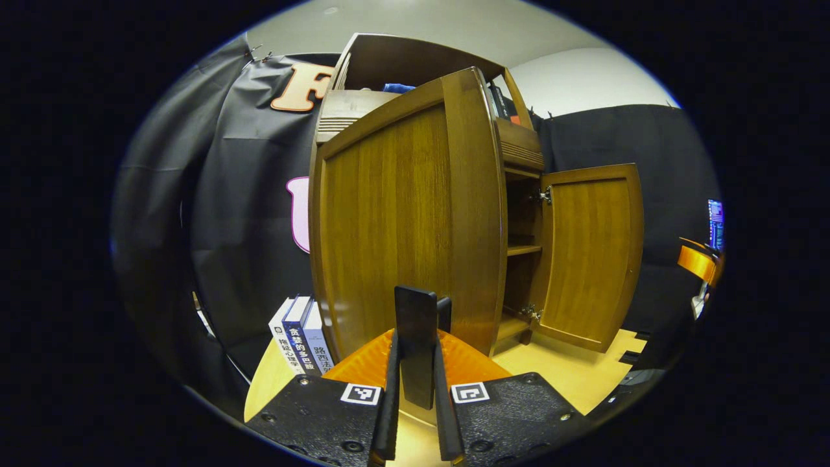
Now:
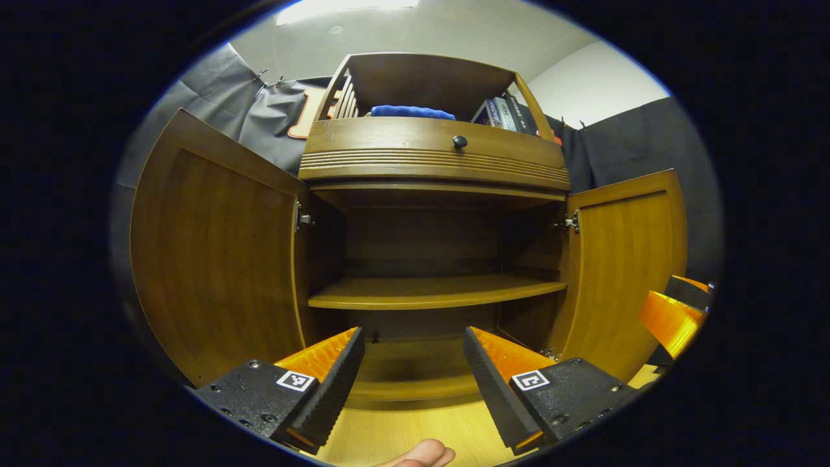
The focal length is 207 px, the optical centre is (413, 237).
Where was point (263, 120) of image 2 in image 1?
[247, 92]
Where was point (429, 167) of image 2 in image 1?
hidden
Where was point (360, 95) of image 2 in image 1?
[354, 71]
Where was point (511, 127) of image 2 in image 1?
[495, 114]
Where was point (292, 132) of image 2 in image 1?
[275, 104]
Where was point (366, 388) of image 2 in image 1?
hidden
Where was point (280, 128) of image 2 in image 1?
[263, 100]
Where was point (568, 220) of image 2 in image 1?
[541, 194]
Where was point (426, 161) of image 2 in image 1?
hidden
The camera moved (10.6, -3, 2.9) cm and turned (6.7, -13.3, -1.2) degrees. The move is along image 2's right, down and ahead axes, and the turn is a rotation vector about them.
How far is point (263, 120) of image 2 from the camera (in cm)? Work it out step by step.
In image 1: (247, 92)
Lens distortion: too large to triangulate
Depth ~ 50.9 cm
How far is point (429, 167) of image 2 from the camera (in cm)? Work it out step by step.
In image 1: hidden, so can't triangulate
Depth ~ 31.4 cm
